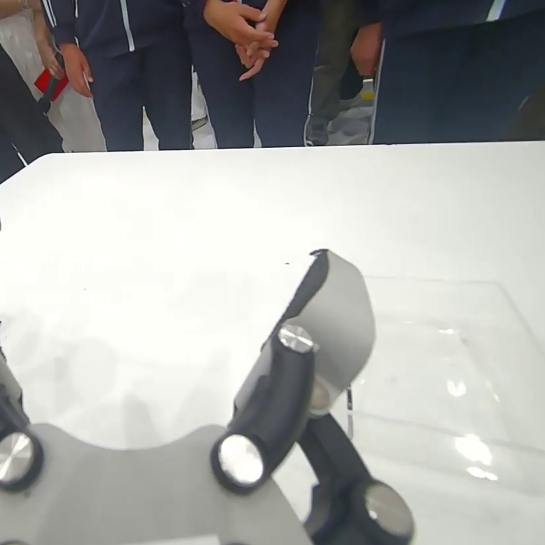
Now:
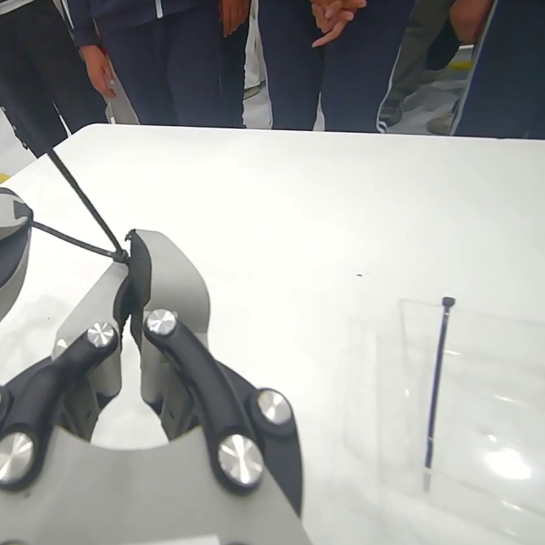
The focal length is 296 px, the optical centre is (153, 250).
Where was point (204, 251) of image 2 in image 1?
[153, 255]
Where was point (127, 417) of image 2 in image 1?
[81, 416]
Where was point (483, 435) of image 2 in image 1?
[392, 382]
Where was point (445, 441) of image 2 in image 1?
[361, 389]
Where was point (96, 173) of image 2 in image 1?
[52, 196]
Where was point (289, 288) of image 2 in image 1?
[230, 280]
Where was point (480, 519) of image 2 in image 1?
[396, 452]
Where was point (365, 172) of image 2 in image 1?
[289, 179]
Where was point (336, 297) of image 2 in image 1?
[270, 282]
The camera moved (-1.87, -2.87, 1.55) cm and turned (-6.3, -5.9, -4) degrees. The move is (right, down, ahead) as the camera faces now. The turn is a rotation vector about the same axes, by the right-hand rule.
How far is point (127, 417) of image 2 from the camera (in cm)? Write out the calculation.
Same point in image 1: (81, 416)
Lens distortion: small
Without the rotation = (81, 416) rotated by (6.3, 5.9, 4) degrees = (106, 369)
Shift in y = 369 - 417 = -48 px
Pixels from centre = 369 - 250 = 119 px
Depth = (focal length * move down - pixels from centre * move ahead) / shift = (296 * (-2.87) - 119 * 1.55) / (-48) = (-849.52 - 184.45) / (-48) = -1033.97 / (-48) = 21.5 cm
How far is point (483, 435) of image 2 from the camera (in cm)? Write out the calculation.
Same point in image 1: (392, 382)
Lens distortion: small
Without the rotation = (392, 382) rotated by (6.3, 5.9, 4) degrees = (424, 372)
Shift in y = 372 - 435 = -63 px
Pixels from centre = 372 - 250 = 122 px
Depth = (focal length * move down - pixels from centre * move ahead) / shift = (296 * (-2.87) - 122 * 1.55) / (-63) = (-849.52 - 189.1) / (-63) = -1038.62 / (-63) = 16.5 cm
